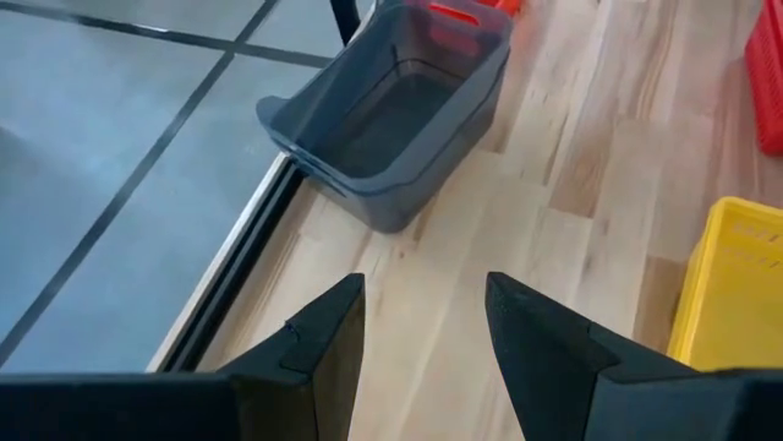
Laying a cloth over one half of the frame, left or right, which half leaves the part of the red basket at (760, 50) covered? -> right
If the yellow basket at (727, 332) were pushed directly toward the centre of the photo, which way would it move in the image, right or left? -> left
